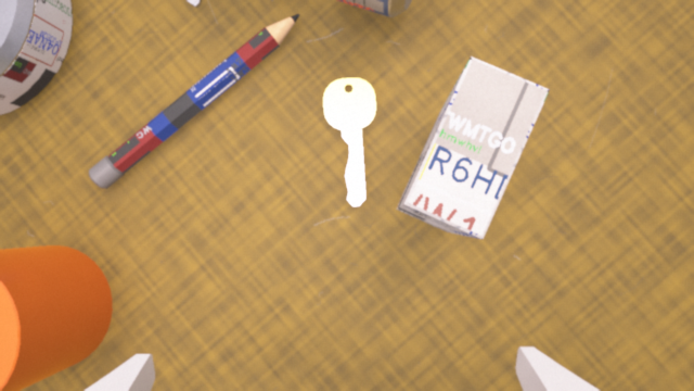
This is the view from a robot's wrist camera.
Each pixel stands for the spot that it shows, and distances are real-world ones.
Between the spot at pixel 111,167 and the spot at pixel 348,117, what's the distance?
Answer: 103 mm.
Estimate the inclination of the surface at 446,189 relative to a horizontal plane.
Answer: 0 degrees.
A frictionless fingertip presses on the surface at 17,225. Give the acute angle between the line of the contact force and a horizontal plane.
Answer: 90 degrees.
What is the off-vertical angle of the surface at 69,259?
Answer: 0 degrees.
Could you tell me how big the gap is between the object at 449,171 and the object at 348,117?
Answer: 14 mm.
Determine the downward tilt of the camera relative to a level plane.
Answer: 86 degrees.
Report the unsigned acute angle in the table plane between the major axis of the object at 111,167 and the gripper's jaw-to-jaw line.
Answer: 38 degrees.
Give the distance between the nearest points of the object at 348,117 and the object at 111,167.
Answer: 27 mm.
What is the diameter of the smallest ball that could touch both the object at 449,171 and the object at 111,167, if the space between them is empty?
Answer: 73 mm.
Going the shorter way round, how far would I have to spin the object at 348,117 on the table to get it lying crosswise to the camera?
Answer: 86 degrees.
